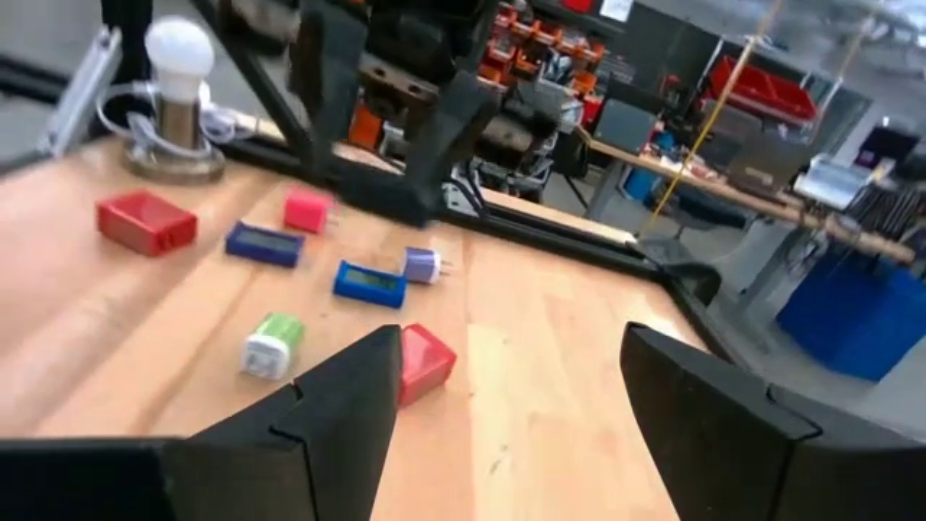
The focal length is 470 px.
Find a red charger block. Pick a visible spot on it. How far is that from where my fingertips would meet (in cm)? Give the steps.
Where the fingertips would meet: pixel (511, 344), depth ~ 10.9 cm
Red charger block: pixel (139, 222), depth ~ 36.4 cm
Forward = object depth - fingertip depth = 36.4 - 10.9 = 25.5 cm
Right of the fingertips ~ -26.6 cm
Down from the fingertips ~ -5.1 cm
Straight-line distance = sqrt(forward**2 + right**2 + down**2) = sqrt(25.5**2 + (-26.6)**2 + (-5.1)**2) = 37.2 cm
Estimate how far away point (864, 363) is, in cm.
273.1
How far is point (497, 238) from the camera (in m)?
0.628
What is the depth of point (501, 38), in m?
2.011
